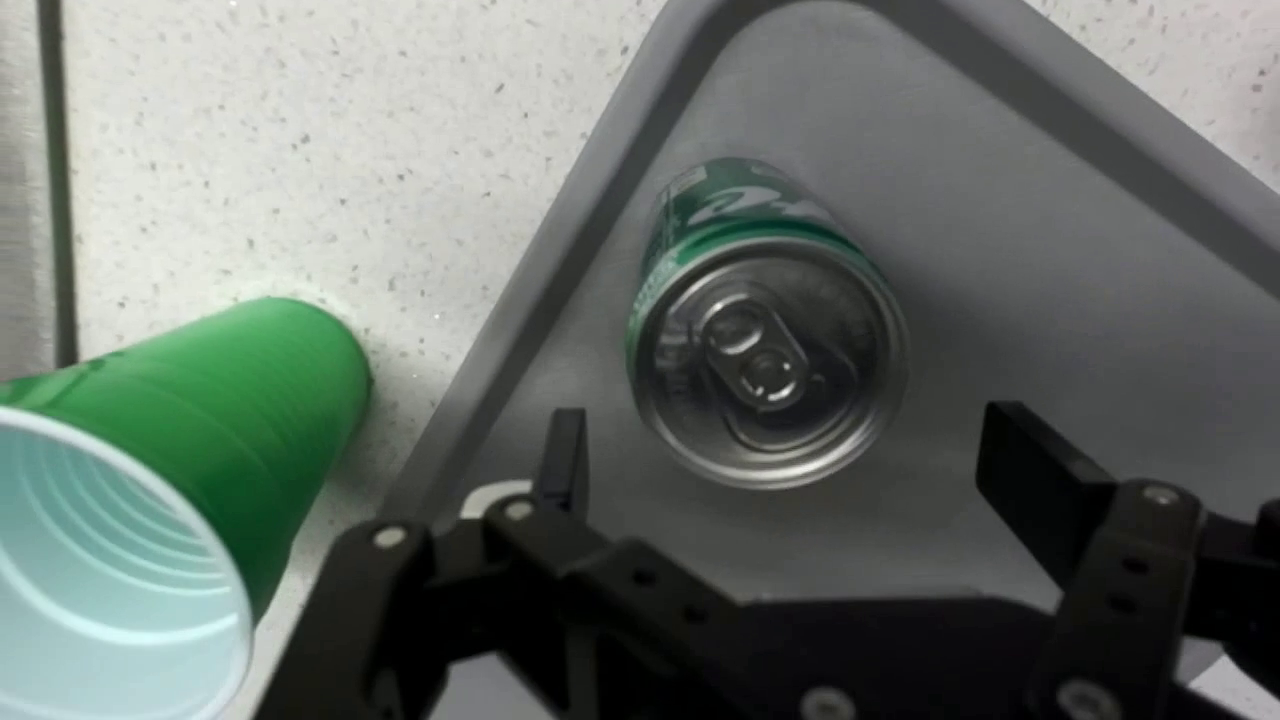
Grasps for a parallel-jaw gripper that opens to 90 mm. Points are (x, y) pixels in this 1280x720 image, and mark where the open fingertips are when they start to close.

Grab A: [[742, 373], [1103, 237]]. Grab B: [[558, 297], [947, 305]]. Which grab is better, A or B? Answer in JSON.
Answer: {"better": "B", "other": "finger_hits_object"}

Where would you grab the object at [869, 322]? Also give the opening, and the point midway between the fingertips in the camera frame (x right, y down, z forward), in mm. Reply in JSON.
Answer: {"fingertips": [[597, 365], [917, 264]], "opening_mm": 77, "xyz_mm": [24, -8, 170]}

